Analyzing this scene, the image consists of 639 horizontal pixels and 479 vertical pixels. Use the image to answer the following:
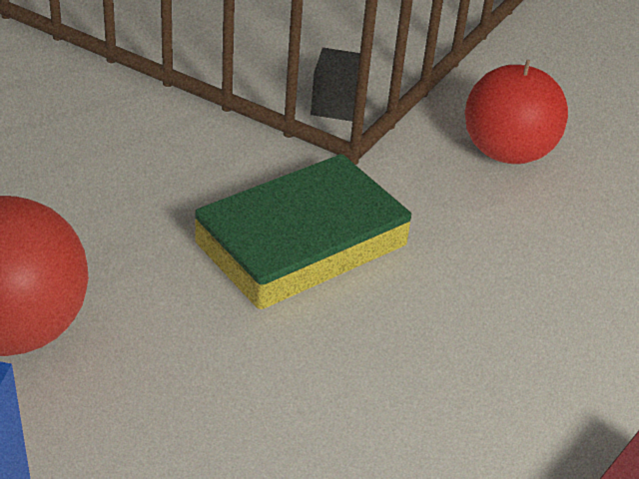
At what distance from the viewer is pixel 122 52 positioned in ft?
2.507

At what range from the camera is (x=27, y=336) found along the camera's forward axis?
527 mm

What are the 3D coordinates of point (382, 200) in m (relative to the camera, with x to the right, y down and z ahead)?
(0.037, -0.023, 0.639)

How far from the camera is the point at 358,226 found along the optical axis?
0.619 meters

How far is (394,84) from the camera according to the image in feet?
2.344

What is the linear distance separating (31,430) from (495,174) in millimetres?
338

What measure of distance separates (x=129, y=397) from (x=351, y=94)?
27.8 centimetres

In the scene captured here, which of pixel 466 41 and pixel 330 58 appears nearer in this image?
pixel 330 58

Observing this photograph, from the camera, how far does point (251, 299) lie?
0.599 metres

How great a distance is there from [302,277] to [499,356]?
0.114 meters

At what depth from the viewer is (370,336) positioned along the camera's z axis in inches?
23.19

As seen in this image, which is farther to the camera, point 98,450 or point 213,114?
point 213,114

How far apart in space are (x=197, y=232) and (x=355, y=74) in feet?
0.562

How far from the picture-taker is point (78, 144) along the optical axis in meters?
0.700

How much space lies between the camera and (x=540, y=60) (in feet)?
2.692

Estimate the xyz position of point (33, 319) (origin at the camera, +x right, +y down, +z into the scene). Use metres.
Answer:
(-0.136, 0.038, 0.522)

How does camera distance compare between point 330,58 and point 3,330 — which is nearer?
point 3,330
